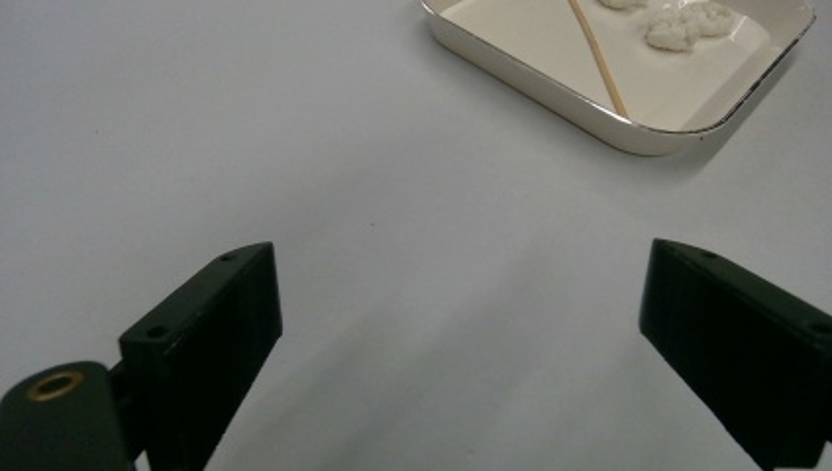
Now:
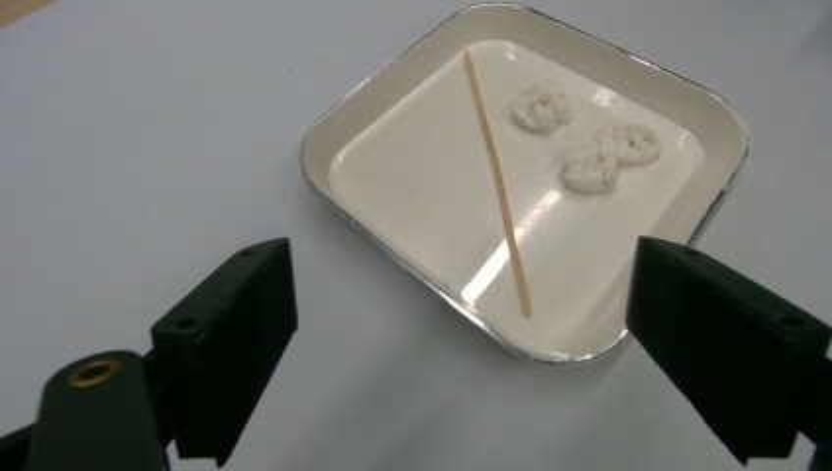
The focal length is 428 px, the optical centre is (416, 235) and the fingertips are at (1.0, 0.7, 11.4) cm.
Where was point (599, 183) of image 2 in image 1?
[682, 40]
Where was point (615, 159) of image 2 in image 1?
[695, 23]
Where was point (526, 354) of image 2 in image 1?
[641, 123]
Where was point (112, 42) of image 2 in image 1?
out of view
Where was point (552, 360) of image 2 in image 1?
[664, 130]
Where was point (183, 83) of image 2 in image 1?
out of view
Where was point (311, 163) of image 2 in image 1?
[428, 1]
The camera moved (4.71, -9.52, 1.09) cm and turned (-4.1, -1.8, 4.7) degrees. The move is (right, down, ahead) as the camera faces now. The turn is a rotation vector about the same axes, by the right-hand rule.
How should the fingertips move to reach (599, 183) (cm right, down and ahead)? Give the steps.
Same point in image 1: (682, 40)
Lens distortion: small
Corrected for the turn = (682, 40) rotated by (4.1, 1.8, -4.7) degrees = (693, -26)
Shift in y = -26 − 183 = -209 px
Pixels from centre = -26 − 235 = -261 px
Depth = (focal length × move down − pixels from centre × move ahead) ÷ shift = (428 × (-9.52) − (-261) × 1.09) ÷ (-209) = (-4074.56 − (-284.49)) ÷ (-209) = -3790.07 ÷ (-209) = 18.1 cm
Right of the camera = (x − centre x) × depth ÷ focal length = (599 − 416) × 18.1 ÷ 428 = 7.7 cm
Down from the camera = (y − centre y) × depth ÷ focal length = (183 − 235) × 18.1 ÷ 428 = -2.2 cm
From the fingertips = (right, down, depth) − fingertips = (7.7, -2.2, 18.1) − (1.0, 0.7, 11.4) = (6.7, -2.9, 6.7) cm
Would the fingertips close on that exact spot? no
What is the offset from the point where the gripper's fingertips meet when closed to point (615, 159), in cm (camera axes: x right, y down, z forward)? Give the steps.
Same point in image 1: (695, 23)
Lens distortion: small
Corrected for the turn = (695, 23) rotated by (4.1, 1.8, -4.7) degrees = (706, -46)
Shift in y = -46 − 159 = -205 px
Pixels from centre = -46 − 235 = -281 px
Depth = (focal length × move down − pixels from centre × move ahead) ÷ shift = (428 × (-9.52) − (-281) × 1.09) ÷ (-205) = (-4074.56 − (-306.29)) ÷ (-205) = -3768.27 ÷ (-205) = 18.4 cm
Right of the camera = (x − centre x) × depth ÷ focal length = (615 − 416) × 18.4 ÷ 428 = 8.6 cm
Down from the camera = (y − centre y) × depth ÷ focal length = (159 − 235) × 18.4 ÷ 428 = -3.3 cm
From the fingertips = (right, down, depth) − fingertips = (8.6, -3.3, 18.4) − (1.0, 0.7, 11.4) = (7.6, -4.0, 7.0) cm
Would the fingertips close on that exact spot? no
